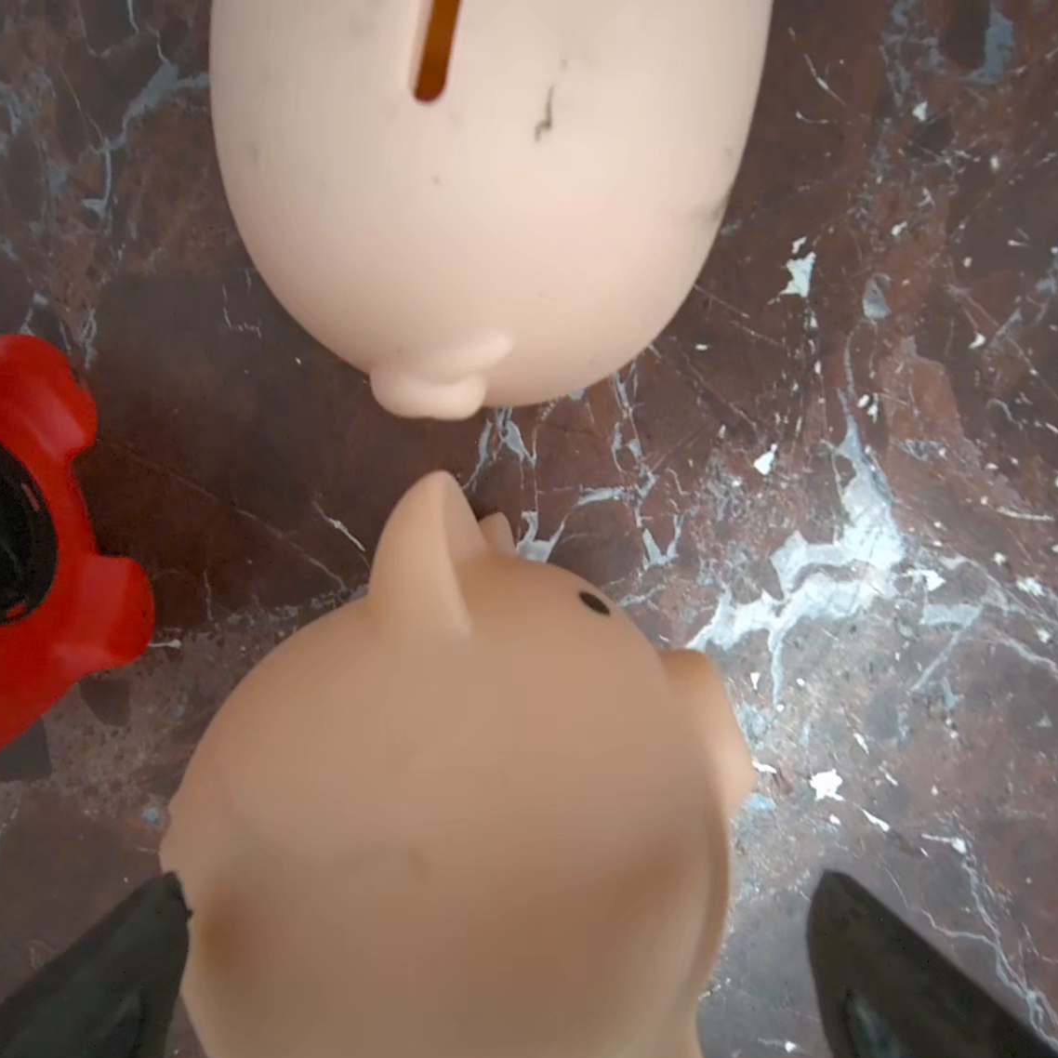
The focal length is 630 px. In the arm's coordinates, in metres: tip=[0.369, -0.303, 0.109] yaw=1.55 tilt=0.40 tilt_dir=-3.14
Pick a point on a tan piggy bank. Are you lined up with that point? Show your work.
Tan piggy bank: at (453, 820)
Going straight down, the gripper lands at: (494, 908)
Gap right in the picture ~ -0.006 m
Gap up in the picture ~ 0.012 m
Picture right, in the arm's axes = (cos(yaw), sin(yaw)) = (cos(1.55), sin(1.55)) = (0.021, 1.000)
Picture up, in the arm's axes = (-sin(yaw), cos(yaw)) = (-1.000, 0.021)
Move = gap right * picture right + gap up * picture up = -0.006 * (0.021, 1.000) + 0.012 * (-1.000, 0.021) = (-0.012, -0.006) m
Goal = tip + move = (0.369, -0.303) + (-0.012, -0.006) = (0.357, -0.309) m
Length of the move = sqrt((-0.012)**2 + (-0.006)**2) = 0.013 m
Lined up (within 0.02 m)? 0.013 < 0.02, so yes
